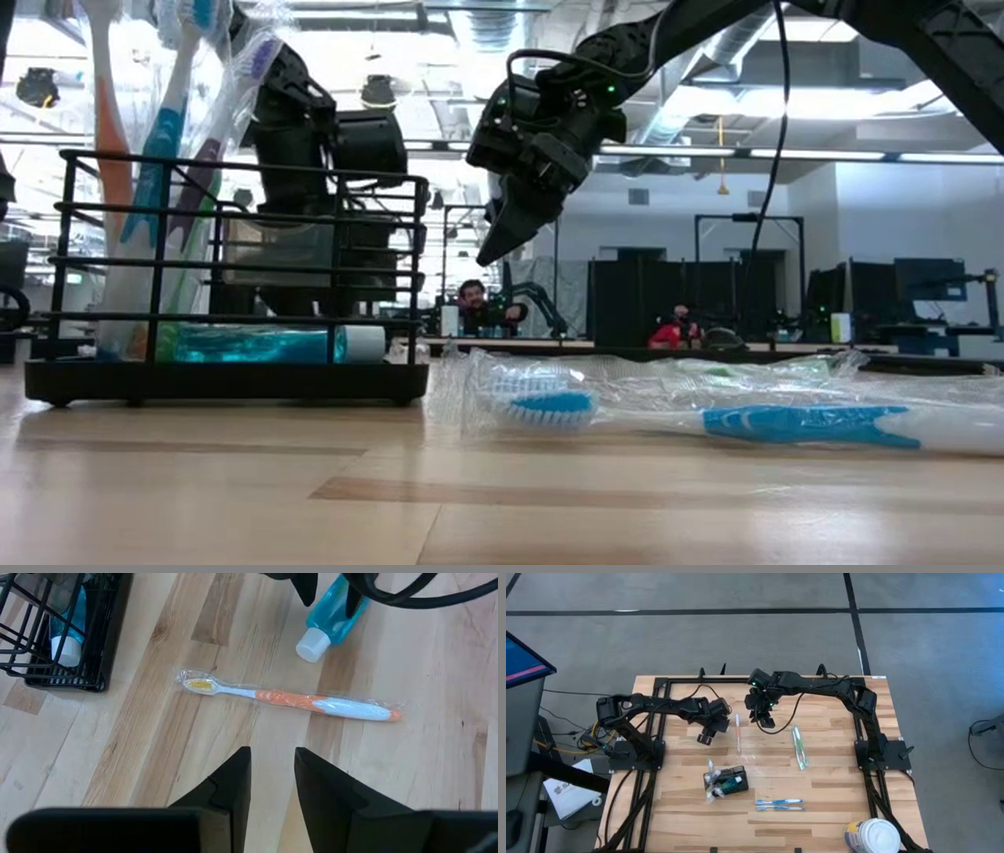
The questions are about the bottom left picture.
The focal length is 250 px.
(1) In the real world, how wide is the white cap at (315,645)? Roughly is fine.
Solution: 2 centimetres.
